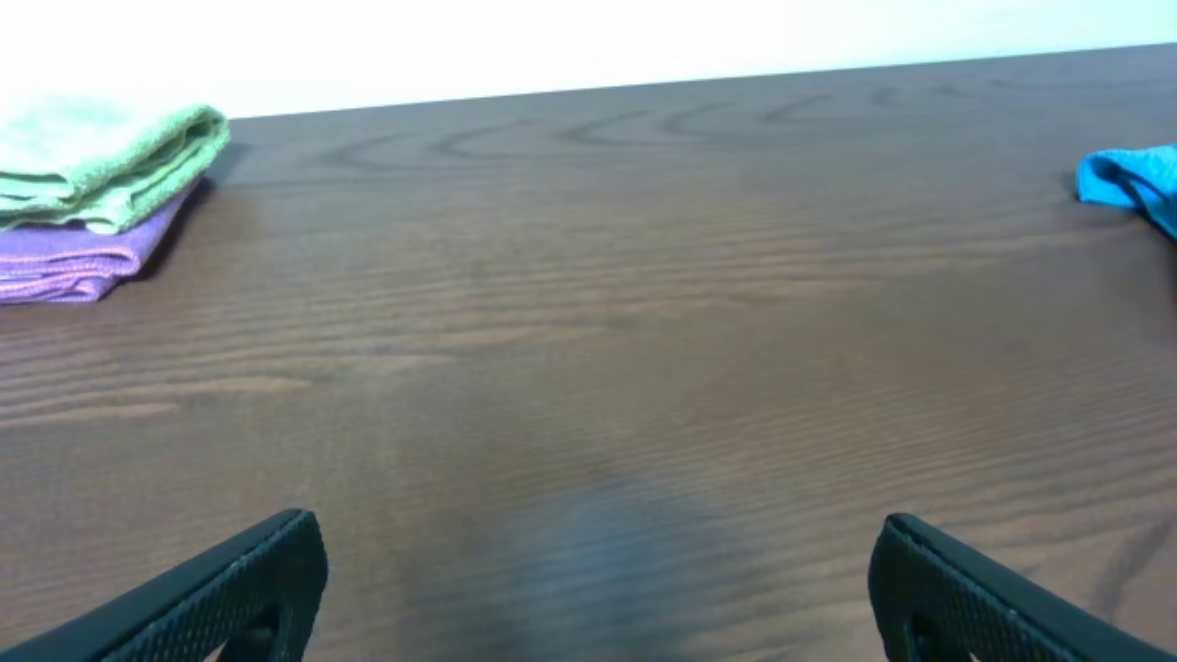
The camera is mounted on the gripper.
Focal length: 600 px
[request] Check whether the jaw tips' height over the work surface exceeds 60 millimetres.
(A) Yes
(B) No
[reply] A
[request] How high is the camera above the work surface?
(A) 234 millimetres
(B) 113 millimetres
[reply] A
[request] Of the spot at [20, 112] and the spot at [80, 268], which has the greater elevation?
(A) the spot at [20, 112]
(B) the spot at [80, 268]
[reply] A
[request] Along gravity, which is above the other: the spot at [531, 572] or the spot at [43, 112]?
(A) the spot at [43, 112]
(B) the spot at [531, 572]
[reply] A
